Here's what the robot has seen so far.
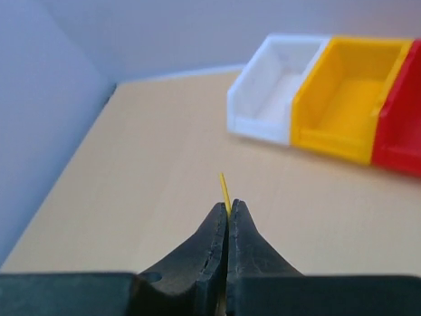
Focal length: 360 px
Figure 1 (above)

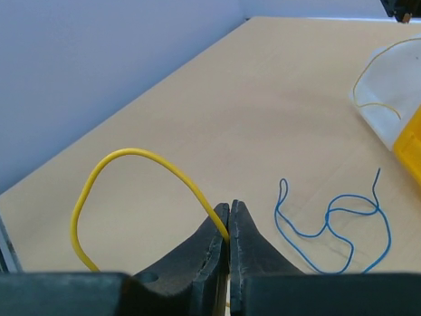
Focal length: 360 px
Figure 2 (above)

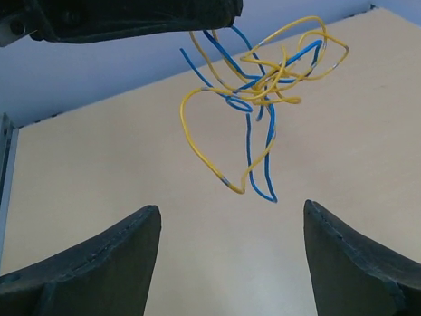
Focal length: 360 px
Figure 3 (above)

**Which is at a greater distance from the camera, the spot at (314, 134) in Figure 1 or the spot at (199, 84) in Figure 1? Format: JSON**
{"estimate": "spot at (199, 84) in Figure 1"}

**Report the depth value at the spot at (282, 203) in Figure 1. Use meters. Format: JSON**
{"estimate_m": 0.491}

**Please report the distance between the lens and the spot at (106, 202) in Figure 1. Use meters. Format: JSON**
{"estimate_m": 0.669}

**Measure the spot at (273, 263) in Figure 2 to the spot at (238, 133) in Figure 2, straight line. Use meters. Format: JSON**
{"estimate_m": 0.465}

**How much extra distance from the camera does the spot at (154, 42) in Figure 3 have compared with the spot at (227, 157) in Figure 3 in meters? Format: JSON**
{"estimate_m": 0.193}

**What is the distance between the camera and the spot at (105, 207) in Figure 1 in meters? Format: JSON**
{"estimate_m": 0.662}

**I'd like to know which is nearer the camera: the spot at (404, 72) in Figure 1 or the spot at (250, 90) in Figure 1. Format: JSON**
{"estimate": "spot at (404, 72) in Figure 1"}

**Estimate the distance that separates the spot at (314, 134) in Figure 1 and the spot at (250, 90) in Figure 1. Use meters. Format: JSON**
{"estimate_m": 0.167}

